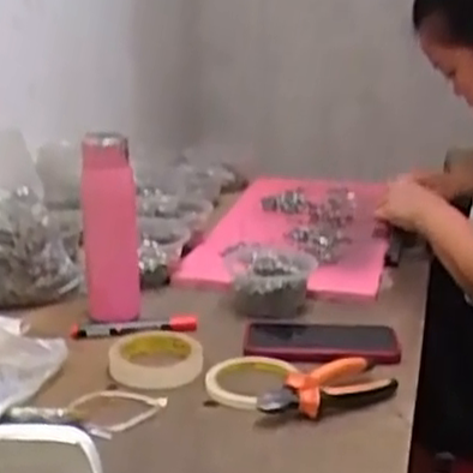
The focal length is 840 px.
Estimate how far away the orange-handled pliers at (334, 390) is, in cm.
80.6
